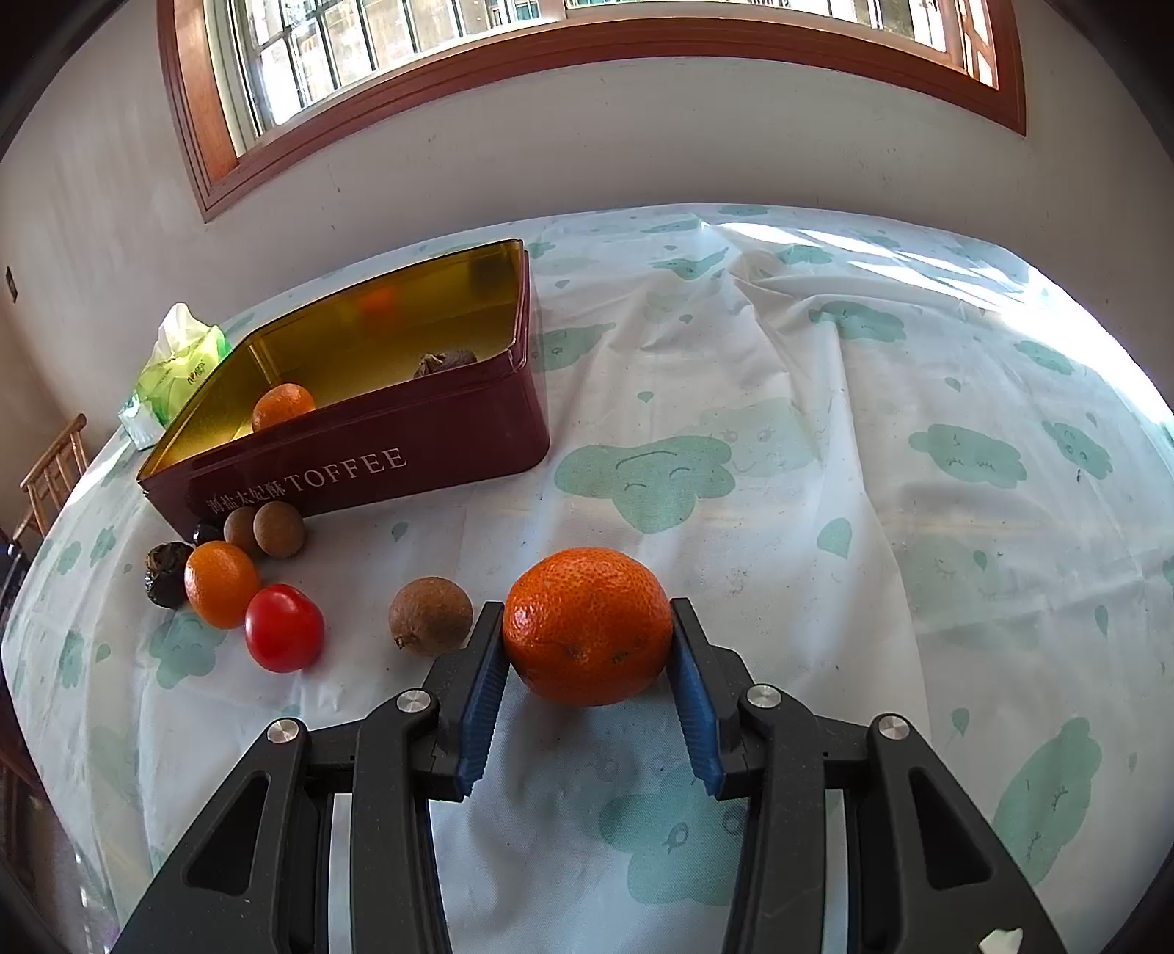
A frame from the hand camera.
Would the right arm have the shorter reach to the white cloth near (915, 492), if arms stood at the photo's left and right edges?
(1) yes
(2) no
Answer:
(1)
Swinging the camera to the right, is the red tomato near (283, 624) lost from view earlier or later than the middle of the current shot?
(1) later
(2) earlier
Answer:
(2)
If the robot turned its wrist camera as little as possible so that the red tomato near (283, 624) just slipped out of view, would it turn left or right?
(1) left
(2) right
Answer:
(2)
